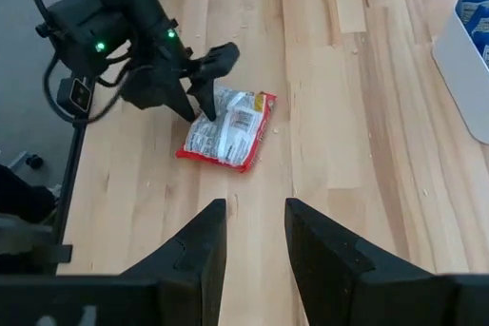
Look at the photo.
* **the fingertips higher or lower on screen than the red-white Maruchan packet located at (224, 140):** Lower.
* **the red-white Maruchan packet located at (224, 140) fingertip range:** 334 mm.
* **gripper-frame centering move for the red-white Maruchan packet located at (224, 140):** Left: 17 mm / down: 77 mm.
